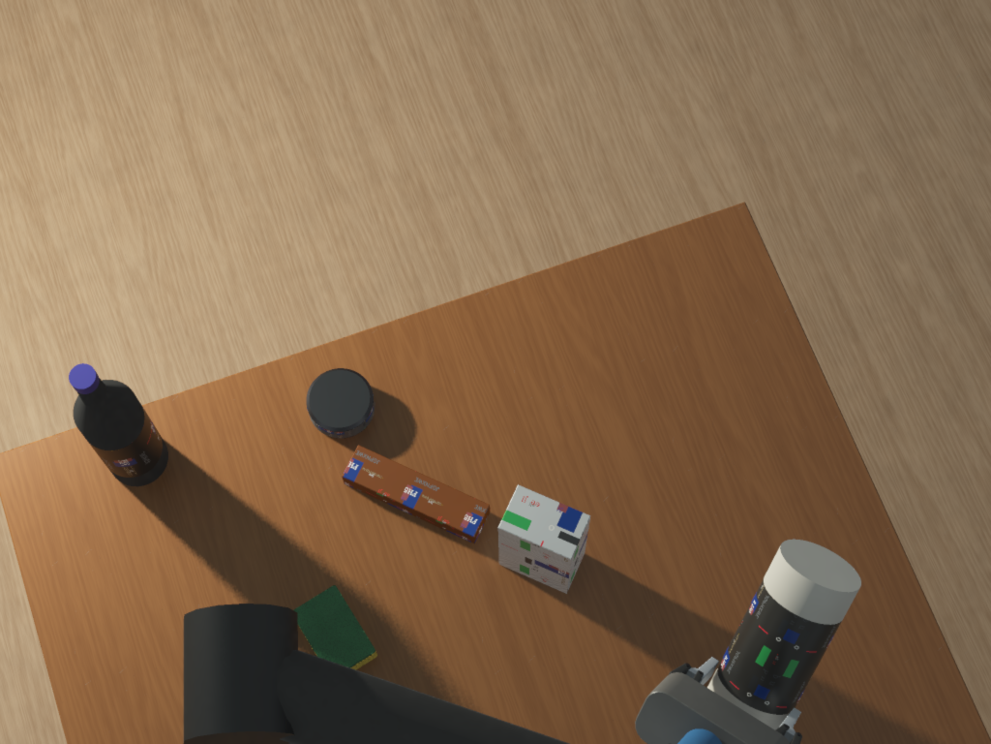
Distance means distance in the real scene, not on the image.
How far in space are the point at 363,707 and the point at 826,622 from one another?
1.615 feet

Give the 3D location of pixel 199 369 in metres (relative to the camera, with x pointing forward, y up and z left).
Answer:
(3.209, 0.005, 0.556)

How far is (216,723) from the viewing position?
144.4 cm

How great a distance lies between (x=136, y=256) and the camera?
329.0 centimetres

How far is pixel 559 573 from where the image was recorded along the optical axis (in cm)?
201.7

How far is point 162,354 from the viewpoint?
322.0 centimetres

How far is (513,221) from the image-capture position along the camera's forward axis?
3308 mm

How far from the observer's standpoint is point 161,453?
83.42 inches

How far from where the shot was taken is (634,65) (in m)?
3.42

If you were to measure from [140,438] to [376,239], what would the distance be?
1.33 meters

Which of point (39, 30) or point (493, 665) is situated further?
point (39, 30)

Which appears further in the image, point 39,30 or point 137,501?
point 39,30

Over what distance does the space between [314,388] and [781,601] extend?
72.3 cm

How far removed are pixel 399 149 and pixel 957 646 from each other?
1410mm

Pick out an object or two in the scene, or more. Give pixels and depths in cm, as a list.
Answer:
- bottle (117, 427): 196.4 cm
- sponge (335, 630): 204.7 cm

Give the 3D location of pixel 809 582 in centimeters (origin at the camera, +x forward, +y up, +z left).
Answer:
(166.5, -20.6, -30.7)

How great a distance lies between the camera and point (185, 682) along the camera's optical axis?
1.48 m

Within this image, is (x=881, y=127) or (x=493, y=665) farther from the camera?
(x=881, y=127)
